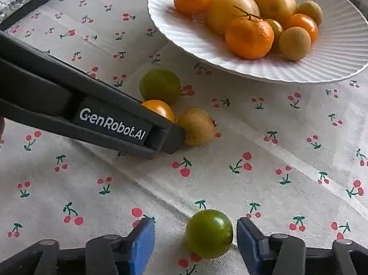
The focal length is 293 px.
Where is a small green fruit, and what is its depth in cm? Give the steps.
Pixel: (209, 233)
Edges: (206, 259), (212, 209)
Size in the image = √((212 - 206)² + (259 - 209)²) = 50 px
Physical size ≈ 2.8 cm
Distance from the camera = focal length · physical size / size in the image = 293 · 2.8 / 50 = 16.4 cm
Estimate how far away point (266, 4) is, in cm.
23.3
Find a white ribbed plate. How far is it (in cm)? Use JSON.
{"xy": [346, 55], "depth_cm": 21.3}
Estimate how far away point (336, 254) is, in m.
0.08
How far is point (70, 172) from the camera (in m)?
0.19
